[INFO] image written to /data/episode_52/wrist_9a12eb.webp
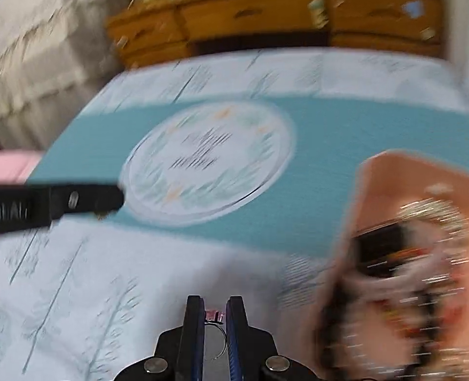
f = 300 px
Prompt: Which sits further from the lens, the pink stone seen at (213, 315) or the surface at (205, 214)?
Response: surface at (205, 214)

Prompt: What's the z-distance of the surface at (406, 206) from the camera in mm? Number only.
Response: 221

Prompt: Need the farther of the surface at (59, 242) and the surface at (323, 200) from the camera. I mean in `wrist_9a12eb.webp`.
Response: surface at (59, 242)

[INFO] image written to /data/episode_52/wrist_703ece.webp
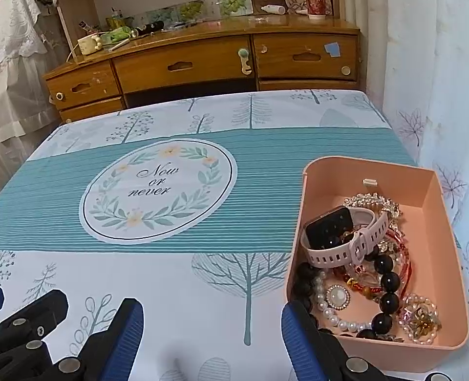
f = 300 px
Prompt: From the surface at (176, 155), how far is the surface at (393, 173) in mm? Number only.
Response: 274

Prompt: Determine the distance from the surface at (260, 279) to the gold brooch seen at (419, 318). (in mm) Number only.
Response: 132

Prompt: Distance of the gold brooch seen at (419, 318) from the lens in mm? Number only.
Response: 173

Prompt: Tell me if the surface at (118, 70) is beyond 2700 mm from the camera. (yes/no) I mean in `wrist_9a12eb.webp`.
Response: No.

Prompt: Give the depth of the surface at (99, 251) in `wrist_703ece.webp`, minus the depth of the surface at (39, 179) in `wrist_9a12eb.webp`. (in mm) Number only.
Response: -135

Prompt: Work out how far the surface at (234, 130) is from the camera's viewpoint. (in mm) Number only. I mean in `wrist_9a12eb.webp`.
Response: 349

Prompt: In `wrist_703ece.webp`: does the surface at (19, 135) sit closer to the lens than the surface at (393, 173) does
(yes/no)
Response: No.

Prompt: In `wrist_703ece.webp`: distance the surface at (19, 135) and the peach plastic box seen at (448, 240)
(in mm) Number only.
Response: 1425

